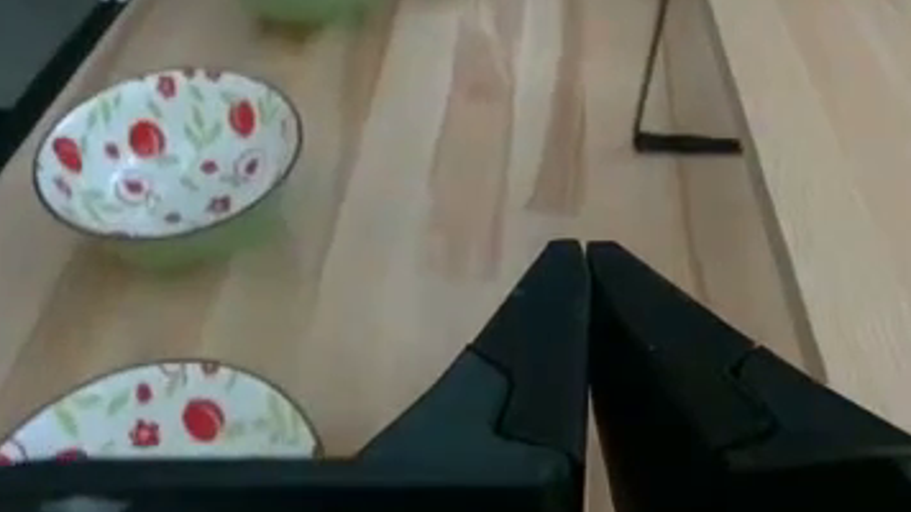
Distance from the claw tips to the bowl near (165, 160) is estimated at 38.6 cm.
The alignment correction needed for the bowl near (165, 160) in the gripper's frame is 20.2 cm left and 10.6 cm down.
